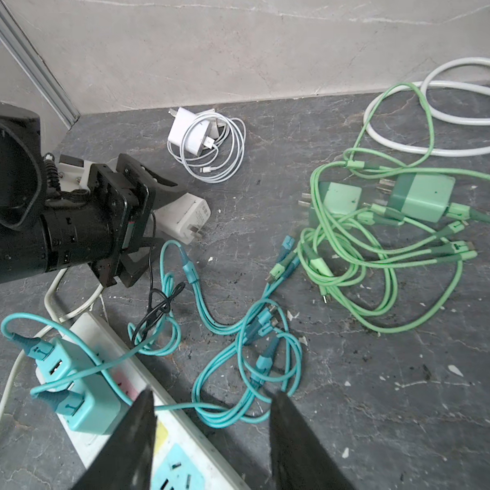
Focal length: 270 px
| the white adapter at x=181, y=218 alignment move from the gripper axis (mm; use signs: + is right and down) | (-34, 37) |
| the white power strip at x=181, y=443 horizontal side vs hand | left |
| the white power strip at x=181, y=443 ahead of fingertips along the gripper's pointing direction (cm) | 6.4 |
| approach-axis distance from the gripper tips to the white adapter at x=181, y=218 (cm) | 25.4 |
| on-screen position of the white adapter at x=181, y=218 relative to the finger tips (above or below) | above |
